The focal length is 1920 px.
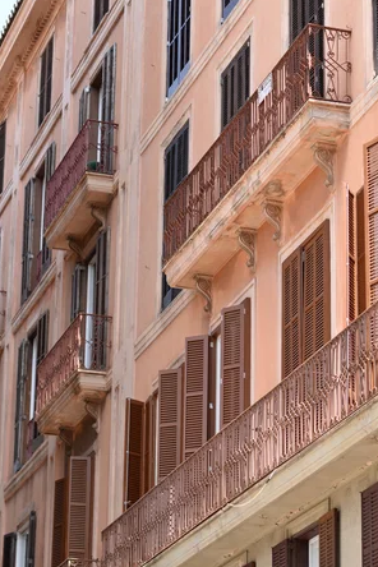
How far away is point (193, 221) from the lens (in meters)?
26.6

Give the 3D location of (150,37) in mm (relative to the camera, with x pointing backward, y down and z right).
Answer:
(-32177, -4128, -654)

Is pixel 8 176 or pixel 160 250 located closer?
pixel 160 250

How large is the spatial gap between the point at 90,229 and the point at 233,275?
8.10 metres

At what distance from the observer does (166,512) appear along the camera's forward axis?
1007 inches

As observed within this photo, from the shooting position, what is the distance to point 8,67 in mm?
42468

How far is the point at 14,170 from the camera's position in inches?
1636

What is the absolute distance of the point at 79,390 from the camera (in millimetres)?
31531

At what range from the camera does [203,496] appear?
2436 centimetres

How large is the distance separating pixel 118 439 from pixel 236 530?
738 centimetres

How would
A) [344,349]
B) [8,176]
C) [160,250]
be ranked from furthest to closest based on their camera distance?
1. [8,176]
2. [160,250]
3. [344,349]

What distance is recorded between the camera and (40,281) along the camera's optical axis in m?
37.2

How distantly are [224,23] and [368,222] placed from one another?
25.6 feet

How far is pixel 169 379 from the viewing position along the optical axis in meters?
27.6

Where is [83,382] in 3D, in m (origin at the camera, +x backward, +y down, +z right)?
(-31.50, 1.62, -1.73)

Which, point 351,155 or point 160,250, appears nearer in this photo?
point 351,155

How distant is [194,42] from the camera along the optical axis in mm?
29585

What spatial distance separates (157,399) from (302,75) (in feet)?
22.8

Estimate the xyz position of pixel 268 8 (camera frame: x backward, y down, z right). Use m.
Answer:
(-26.31, -3.78, 1.10)

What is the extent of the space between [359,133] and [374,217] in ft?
5.80

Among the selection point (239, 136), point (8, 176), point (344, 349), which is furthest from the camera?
point (8, 176)

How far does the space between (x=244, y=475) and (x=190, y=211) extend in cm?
486

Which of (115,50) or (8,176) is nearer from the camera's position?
(115,50)
